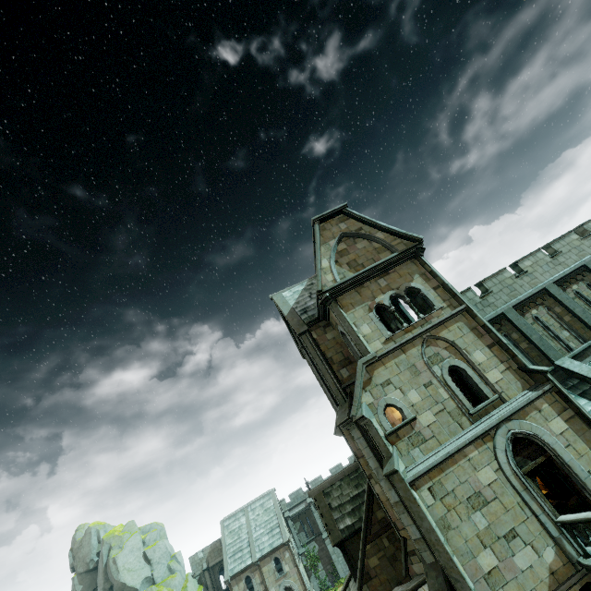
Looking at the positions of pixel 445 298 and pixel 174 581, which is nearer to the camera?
pixel 445 298

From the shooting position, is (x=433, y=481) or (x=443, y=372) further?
(x=443, y=372)

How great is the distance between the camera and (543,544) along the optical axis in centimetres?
996

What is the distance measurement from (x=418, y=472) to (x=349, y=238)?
39.3 ft

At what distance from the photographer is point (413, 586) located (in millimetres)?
13930

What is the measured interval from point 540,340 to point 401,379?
8827 mm

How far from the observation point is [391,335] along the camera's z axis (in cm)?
1423

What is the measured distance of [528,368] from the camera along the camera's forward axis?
1277 cm

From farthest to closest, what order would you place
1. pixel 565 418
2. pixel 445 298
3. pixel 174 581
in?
pixel 174 581 > pixel 445 298 > pixel 565 418

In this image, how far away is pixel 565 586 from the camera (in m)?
9.33

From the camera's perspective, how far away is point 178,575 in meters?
39.4

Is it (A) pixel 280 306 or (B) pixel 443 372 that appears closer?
(B) pixel 443 372

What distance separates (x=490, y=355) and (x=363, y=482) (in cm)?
1370

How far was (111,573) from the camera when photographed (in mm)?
37781

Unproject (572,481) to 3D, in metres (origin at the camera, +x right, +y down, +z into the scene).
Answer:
(10.09, 6.76, 10.74)

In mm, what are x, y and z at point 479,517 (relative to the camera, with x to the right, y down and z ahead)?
(6522, 7862, 10461)

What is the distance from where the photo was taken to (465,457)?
11.4 metres

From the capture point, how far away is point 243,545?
39094 mm

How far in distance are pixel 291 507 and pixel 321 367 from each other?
38389 millimetres

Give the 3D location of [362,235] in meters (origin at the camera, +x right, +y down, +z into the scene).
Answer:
(3.90, -3.52, 17.20)

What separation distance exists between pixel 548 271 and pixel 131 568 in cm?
5580

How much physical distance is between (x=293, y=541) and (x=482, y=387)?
136ft

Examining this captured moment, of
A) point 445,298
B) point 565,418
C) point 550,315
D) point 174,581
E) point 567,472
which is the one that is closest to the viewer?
point 567,472
